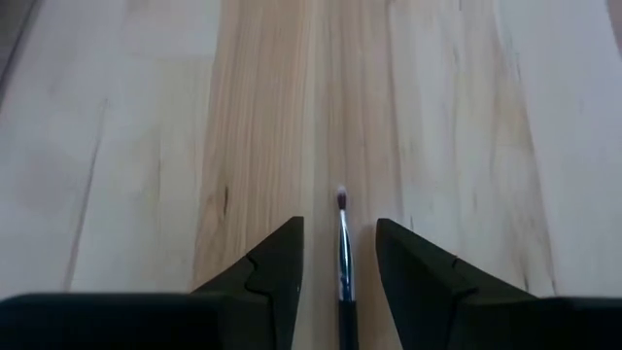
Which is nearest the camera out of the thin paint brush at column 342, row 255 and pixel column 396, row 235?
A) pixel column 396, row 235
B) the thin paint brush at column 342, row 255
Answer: A
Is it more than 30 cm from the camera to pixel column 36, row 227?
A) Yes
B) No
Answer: B
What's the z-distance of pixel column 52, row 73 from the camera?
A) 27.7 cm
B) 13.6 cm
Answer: B
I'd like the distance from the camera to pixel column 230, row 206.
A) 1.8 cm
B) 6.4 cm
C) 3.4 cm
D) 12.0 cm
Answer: D
